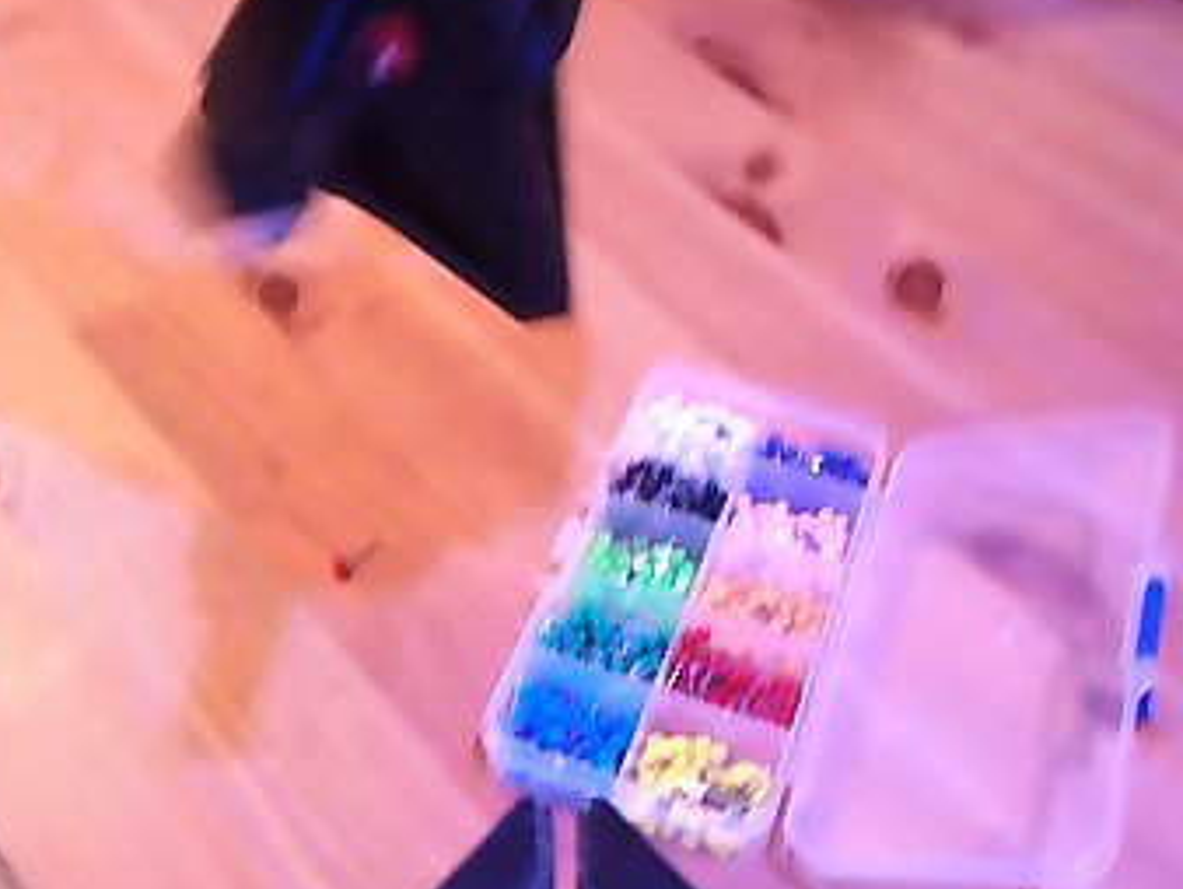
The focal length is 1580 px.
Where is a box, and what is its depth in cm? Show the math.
Location: (971, 663)
Edge pixels: (538, 605), (1158, 666)
Apparent span = sqrt((1158 - 538)^2 + (666 - 605)^2) = 623 px
True span: about 13.3 cm
Depth = focal length * true span / apparent span = 1580 * 13.3 / 623 = 33.7 cm
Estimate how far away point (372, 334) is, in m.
0.44
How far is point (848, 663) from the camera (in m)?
0.37
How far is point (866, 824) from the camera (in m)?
0.34
